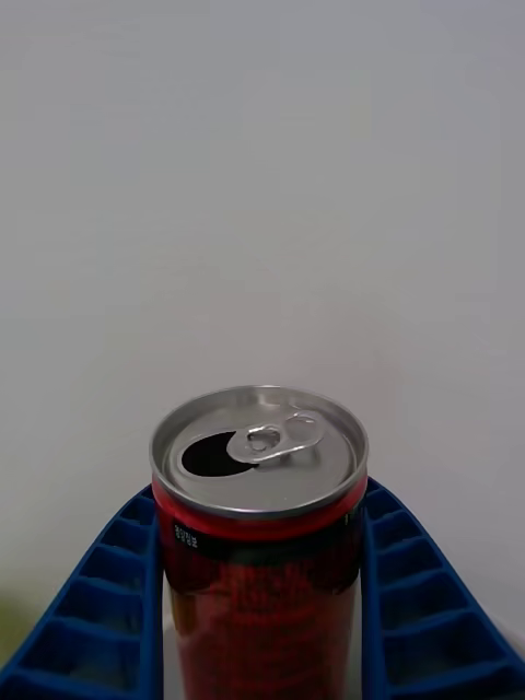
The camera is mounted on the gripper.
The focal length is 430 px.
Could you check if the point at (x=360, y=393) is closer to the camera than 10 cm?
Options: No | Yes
No
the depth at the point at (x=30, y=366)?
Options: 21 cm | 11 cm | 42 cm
21 cm
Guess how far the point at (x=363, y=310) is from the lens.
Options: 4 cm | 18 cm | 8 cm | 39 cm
18 cm
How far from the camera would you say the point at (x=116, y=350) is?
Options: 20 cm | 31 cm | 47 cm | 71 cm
20 cm
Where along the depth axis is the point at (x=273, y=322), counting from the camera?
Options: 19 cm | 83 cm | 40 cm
19 cm
